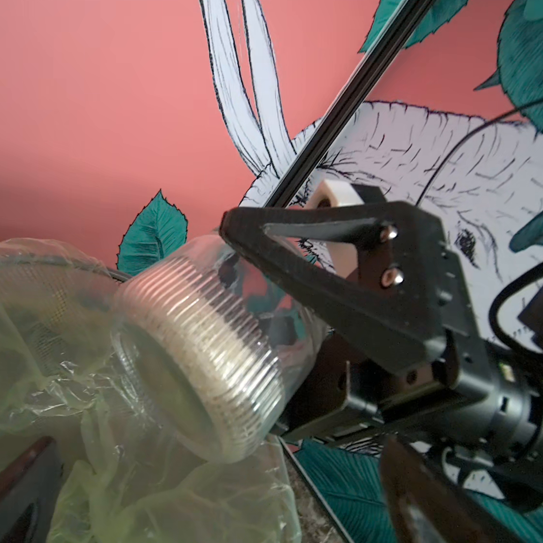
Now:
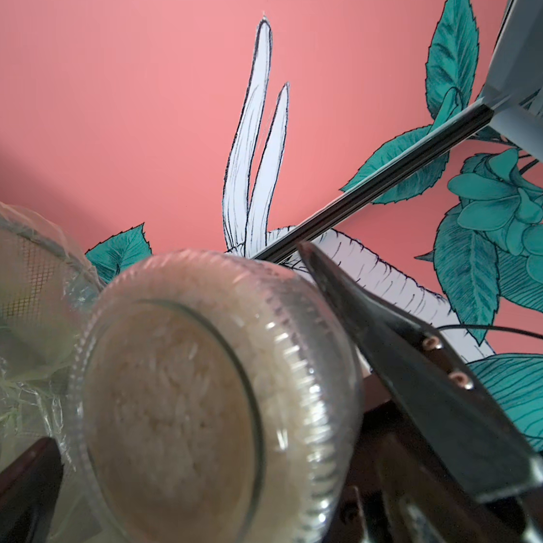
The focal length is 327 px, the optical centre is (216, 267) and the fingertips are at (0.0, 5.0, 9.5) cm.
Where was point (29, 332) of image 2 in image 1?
[75, 335]
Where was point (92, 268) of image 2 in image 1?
[110, 260]
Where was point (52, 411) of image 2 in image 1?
[124, 388]
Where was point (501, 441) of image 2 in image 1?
[400, 334]
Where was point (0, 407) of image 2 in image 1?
[85, 397]
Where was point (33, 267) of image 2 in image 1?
[50, 283]
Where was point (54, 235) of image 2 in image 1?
[50, 250]
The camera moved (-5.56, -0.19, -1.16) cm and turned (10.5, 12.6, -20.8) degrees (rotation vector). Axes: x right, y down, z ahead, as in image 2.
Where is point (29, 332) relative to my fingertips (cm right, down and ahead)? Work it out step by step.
Match in image 1: (75, 335)
Lens distortion: small
Corrected for the turn = (75, 335) rotated by (-10.5, -12.6, 20.8) degrees = (-60, 333)
Parallax in x = -60 − 29 = -89 px
Pixels from centre = -60 − 216 = -276 px
Depth = (focal length × move right − pixels from centre × move ahead) ÷ parallax = (327 × (-5.56) − (-276) × (-1.16)) ÷ (-89) = (-1818.12 − 320.16) ÷ (-89) = -2138.28 ÷ (-89) = 24.0 cm
Right of the camera ≈ -13.7 cm
Down from the camera ≈ 4.5 cm
Offset = (right, down, depth) − fingertips = (-13.7, 4.5, 24.0) − (0.0, 5.0, 9.5) = (-13.7, -0.5, 14.5) cm
Is that point where the fingertips would close? no
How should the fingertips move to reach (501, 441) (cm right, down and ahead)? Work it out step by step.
Match in image 1: (400, 334)
Lens distortion: small
Corrected for the turn = (400, 334) rotated by (-10.5, -12.6, 20.8) degrees = (280, 439)
Parallax in x = 280 − 501 = -221 px
Pixels from centre = 280 − 216 = 64 px
Depth = (focal length × move right − pixels from centre × move ahead) ÷ parallax = (327 × (-5.56) − 64 × (-1.16)) ÷ (-221) = (-1818.12 − (-74.24)) ÷ (-221) = -1743.88 ÷ (-221) = 7.9 cm
Right of the camera ≈ 6.9 cm
Down from the camera ≈ 4.0 cm
Offset = (right, down, depth) − fingertips = (6.9, 4.0, 7.9) − (0.0, 5.0, 9.5) = (6.9, -1.0, -1.6) cm
Is that point where the fingertips would close? no
